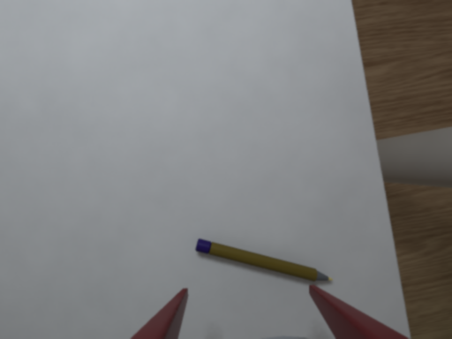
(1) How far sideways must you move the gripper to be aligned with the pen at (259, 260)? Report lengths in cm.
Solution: 1.3 cm right
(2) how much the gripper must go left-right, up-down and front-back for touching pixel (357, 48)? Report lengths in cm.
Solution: 9.3 cm right, 16.7 cm up and 5.2 cm forward
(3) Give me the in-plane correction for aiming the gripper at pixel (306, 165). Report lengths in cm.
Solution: 5.2 cm right and 7.4 cm up
